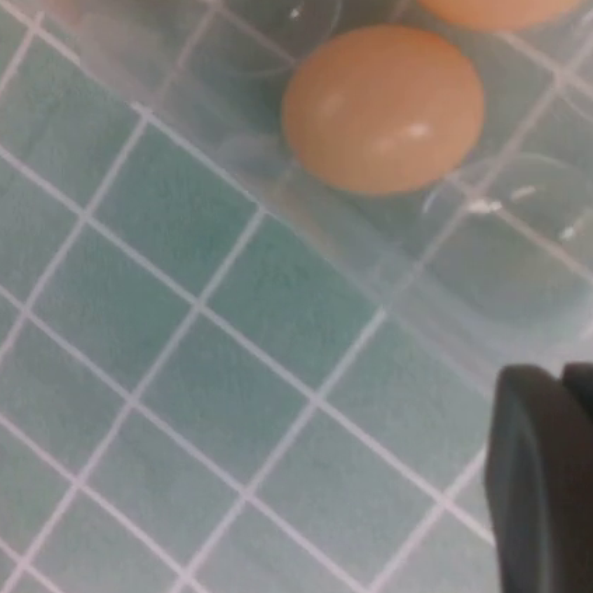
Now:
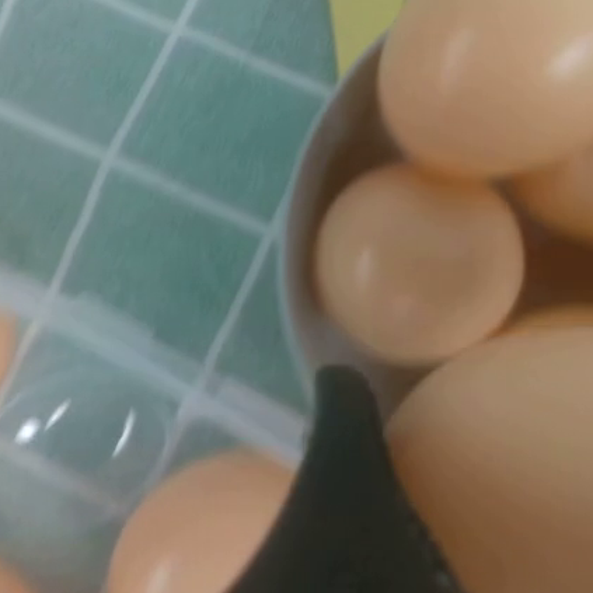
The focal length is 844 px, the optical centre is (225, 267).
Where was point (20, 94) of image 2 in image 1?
out of view
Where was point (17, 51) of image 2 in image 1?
out of view
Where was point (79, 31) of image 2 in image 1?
out of view
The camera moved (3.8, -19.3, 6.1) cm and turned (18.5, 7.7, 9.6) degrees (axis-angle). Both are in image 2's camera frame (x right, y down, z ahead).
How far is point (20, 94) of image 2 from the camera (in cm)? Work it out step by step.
Match in image 1: out of view, so can't triangulate
Depth by eye ≈ 22.4 cm
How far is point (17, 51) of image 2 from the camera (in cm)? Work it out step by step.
Match in image 1: out of view, so can't triangulate
Depth by eye ≈ 22.6 cm
